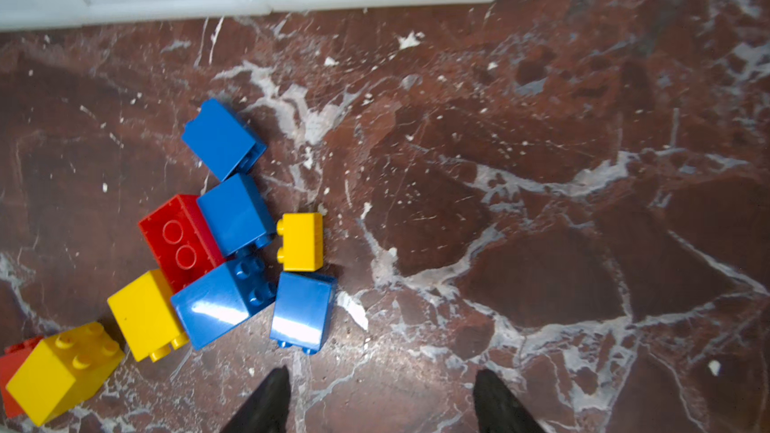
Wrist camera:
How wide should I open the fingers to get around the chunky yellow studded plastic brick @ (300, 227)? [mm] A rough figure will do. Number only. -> 23
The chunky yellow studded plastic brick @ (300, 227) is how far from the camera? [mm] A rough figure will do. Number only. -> 178
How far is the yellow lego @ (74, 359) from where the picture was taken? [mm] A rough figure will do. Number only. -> 183
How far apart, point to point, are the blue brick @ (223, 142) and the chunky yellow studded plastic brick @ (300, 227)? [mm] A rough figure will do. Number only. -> 68
